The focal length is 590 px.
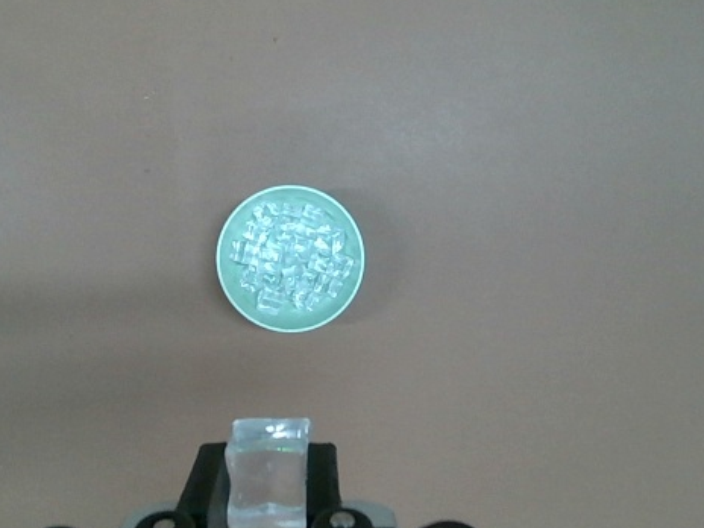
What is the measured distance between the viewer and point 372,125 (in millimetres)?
573

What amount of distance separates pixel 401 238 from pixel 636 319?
25.3 cm

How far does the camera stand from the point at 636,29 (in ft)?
1.902

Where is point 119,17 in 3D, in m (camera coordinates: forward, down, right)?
(0.544, -0.237, -0.224)

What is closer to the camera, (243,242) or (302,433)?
(302,433)

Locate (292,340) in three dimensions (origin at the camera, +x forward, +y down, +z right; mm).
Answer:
(593, 78, -61)

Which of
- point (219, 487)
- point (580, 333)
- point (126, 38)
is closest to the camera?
point (219, 487)

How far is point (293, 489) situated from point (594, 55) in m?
0.565

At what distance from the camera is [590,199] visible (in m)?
0.597

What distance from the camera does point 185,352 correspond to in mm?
587

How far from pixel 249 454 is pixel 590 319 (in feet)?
1.771

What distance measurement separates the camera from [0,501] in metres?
0.592

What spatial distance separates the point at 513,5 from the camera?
56.9 cm

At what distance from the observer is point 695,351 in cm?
62.3

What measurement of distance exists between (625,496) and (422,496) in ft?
0.703

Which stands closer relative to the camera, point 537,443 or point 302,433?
point 302,433

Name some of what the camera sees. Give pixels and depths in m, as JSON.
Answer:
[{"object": "bowl", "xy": [289, 263], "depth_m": 0.561}]

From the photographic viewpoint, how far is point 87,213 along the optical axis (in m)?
0.564
